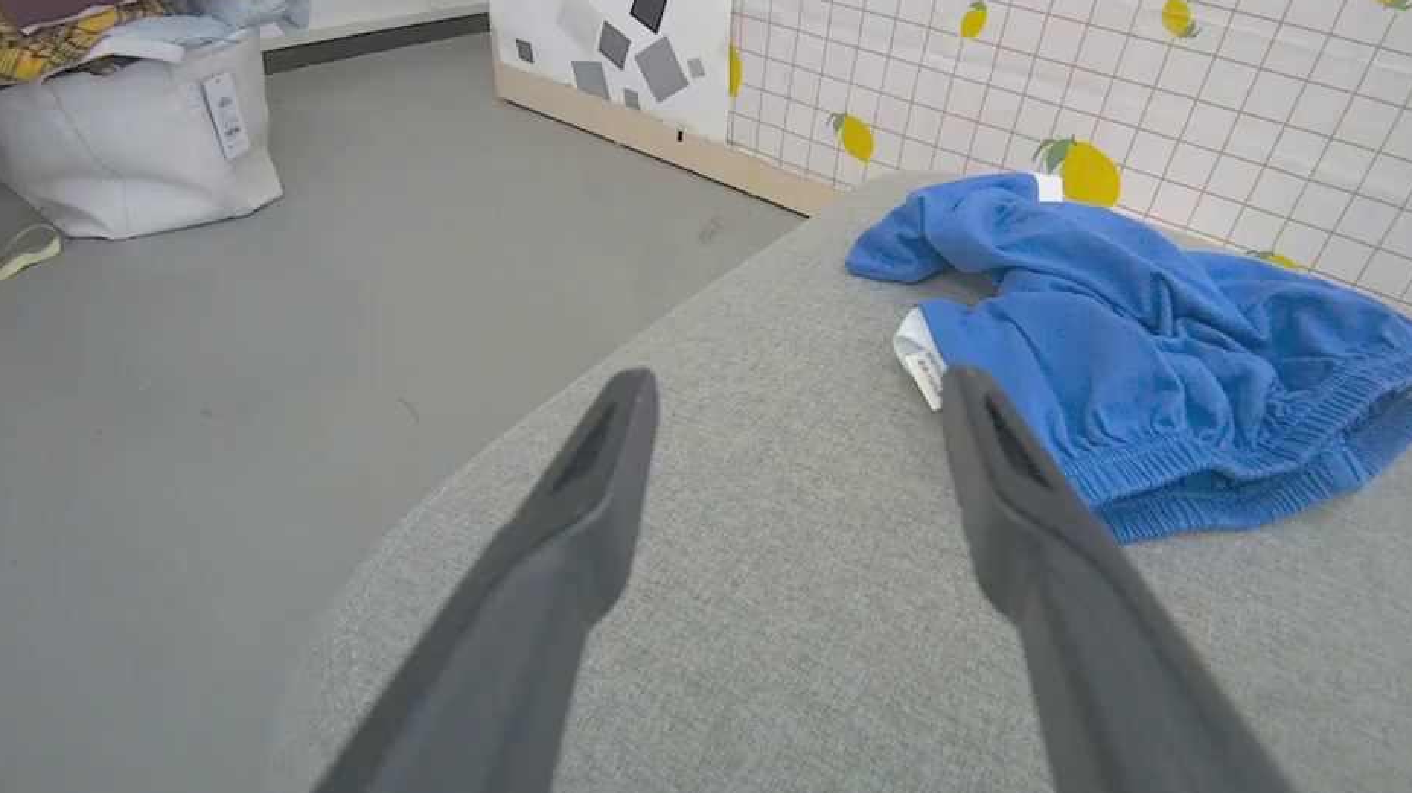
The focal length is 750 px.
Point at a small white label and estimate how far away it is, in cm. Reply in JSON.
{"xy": [220, 93], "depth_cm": 98.2}
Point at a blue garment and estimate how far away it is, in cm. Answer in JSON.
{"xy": [1208, 375], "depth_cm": 26.4}
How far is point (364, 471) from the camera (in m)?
0.733
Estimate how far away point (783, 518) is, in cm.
25.9
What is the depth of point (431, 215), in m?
1.140
